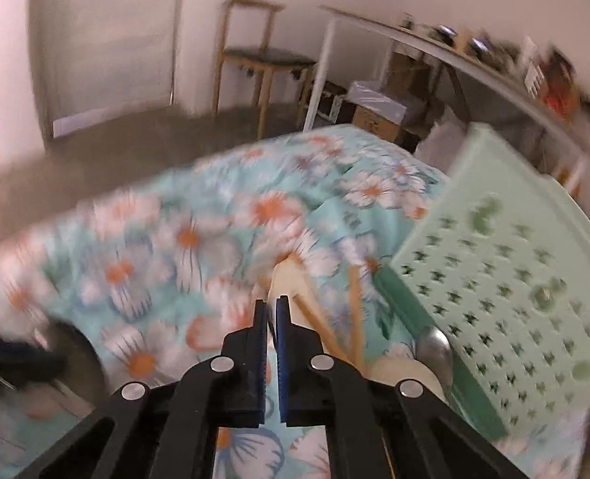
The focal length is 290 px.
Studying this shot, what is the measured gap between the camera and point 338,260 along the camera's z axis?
0.212 metres

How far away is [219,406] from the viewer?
6.2 centimetres

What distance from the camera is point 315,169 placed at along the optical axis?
0.303 m

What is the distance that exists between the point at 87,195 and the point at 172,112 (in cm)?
78.9

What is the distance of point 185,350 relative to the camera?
147 millimetres

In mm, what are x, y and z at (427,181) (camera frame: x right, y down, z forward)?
(166, -71, 325)

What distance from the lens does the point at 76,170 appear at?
3.023 feet

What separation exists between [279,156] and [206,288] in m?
0.196

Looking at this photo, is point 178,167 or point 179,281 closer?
point 179,281

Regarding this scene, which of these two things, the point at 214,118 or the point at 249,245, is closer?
the point at 249,245

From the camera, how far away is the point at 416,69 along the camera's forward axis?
1412mm

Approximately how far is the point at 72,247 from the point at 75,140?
4.533 feet

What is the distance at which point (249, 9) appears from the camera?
3.816 feet

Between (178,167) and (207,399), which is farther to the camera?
(178,167)

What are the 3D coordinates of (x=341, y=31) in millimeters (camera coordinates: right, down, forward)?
(366, -1464, 1624)

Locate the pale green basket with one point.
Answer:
[519,284]

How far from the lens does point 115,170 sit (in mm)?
971

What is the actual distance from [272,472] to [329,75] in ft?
7.247
